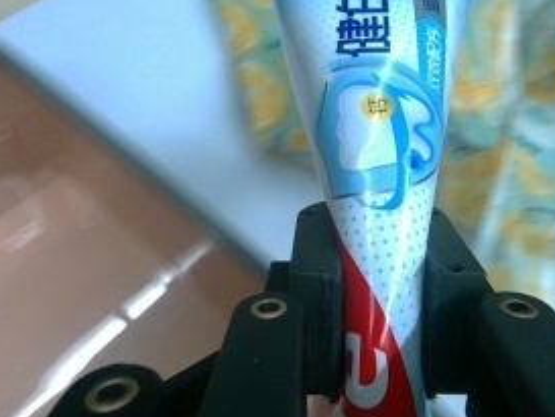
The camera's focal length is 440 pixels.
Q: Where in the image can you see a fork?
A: I can't see the fork here.
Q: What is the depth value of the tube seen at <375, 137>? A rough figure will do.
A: 80 millimeters
